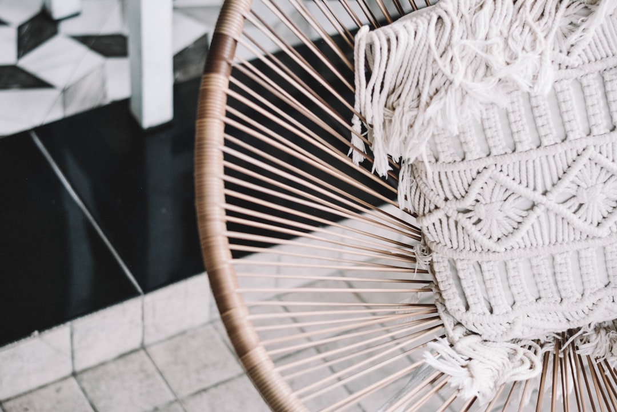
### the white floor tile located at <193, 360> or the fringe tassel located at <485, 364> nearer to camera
The fringe tassel is in front.

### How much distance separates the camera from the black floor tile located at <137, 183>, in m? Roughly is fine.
Its depth is about 2.00 metres.

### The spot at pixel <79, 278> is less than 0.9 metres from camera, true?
nope

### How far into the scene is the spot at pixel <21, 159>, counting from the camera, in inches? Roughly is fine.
I'd say 79 inches.

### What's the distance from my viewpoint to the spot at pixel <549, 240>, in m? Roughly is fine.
I'd say 1.38 metres.

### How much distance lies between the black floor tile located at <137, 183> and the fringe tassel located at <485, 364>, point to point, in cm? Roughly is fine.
Straight line: 89 centimetres.

